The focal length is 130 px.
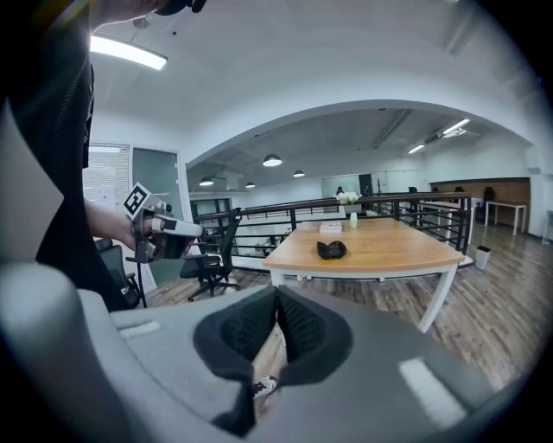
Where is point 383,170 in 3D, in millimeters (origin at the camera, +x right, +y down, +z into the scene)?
(4920, -2434, 4826)

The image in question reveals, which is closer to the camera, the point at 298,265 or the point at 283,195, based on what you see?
the point at 298,265

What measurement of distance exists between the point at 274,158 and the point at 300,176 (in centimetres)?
300.1

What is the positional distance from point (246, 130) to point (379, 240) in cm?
209.6

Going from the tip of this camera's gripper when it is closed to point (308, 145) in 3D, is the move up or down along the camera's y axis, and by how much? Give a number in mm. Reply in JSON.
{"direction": "up", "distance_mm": 3290}

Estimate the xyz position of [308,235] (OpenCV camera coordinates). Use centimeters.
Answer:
(23.9, 10.2, 98.7)

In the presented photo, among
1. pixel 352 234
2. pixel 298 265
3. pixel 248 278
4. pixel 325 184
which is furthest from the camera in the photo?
pixel 325 184

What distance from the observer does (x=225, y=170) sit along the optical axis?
571.3 cm

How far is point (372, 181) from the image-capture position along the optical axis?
519.3 cm

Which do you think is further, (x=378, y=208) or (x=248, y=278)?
(x=378, y=208)

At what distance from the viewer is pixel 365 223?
108.3 centimetres

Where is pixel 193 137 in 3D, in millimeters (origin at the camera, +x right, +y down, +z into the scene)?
(-1775, -1807, 2191)

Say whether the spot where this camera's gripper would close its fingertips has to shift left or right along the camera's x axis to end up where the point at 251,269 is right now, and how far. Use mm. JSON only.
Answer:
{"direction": "left", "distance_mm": 416}

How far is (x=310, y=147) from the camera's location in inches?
202.26

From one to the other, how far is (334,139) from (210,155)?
15.447ft

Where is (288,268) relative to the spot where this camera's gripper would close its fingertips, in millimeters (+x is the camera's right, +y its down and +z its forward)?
(60, 166, 493)

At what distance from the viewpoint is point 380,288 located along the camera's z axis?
116.3 centimetres

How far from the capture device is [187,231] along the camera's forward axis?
22.6 cm

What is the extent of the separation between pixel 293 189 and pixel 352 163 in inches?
124.85

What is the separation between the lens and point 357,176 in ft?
18.294

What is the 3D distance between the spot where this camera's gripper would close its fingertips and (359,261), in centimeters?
55.7

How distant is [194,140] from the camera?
2.173 meters

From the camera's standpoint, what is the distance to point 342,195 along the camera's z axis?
99.8 centimetres

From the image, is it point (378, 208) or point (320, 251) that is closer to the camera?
point (320, 251)

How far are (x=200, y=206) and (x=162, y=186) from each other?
3934 millimetres

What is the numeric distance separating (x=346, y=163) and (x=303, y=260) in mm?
6415

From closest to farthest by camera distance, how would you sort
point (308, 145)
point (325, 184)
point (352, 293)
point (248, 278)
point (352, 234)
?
point (352, 234) → point (352, 293) → point (248, 278) → point (308, 145) → point (325, 184)
